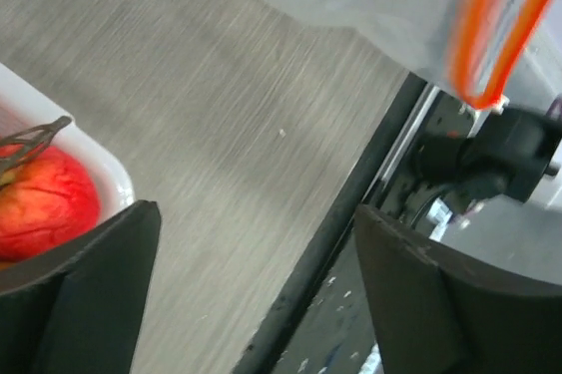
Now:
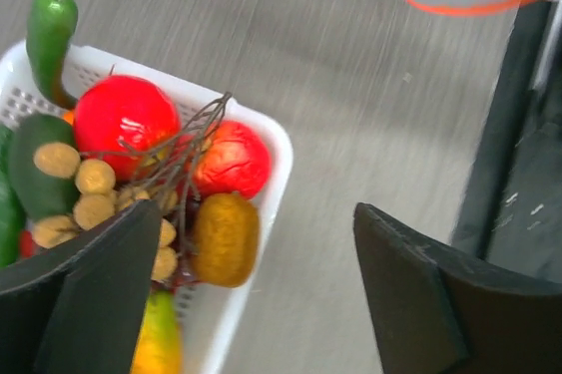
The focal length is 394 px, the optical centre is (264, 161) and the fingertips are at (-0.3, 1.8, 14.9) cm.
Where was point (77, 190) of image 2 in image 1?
out of view
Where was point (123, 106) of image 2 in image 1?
out of view
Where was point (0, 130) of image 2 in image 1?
out of view
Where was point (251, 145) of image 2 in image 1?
[78, 200]
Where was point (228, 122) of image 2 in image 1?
[51, 156]
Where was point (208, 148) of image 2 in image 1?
[6, 185]
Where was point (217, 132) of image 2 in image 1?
[28, 168]
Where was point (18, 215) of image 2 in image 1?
out of view
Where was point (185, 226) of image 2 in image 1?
out of view
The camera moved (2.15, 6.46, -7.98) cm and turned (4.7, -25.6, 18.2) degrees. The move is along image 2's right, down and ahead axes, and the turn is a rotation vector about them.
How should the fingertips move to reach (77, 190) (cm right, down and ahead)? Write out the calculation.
In image 1: out of view, so can't triangulate
Depth ≈ 28.4 cm
Right of the camera = (x - centre x) · depth / focal length = (77 - 264) · 28.4 / 394 = -13.5 cm
Down from the camera = (y - centre y) · depth / focal length = (190 - 161) · 28.4 / 394 = 2.1 cm
From the fingertips = (right, down, depth) - fingertips = (-13.5, 2.1, 28.4) - (-0.3, 1.8, 14.9) = (-13.2, 0.3, 13.5) cm
Between the fingers? no
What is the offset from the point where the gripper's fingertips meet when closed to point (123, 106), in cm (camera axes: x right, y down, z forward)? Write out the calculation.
In image 1: out of view, so can't triangulate
Depth ≈ 27.8 cm
Right of the camera = (x - centre x) · depth / focal length = (123 - 264) · 27.8 / 394 = -9.9 cm
Down from the camera = (y - centre y) · depth / focal length = (106 - 161) · 27.8 / 394 = -3.9 cm
From the fingertips = (right, down, depth) - fingertips = (-9.9, -3.9, 27.8) - (-0.3, 1.8, 14.9) = (-9.6, -5.7, 12.9) cm
Between the fingers? no
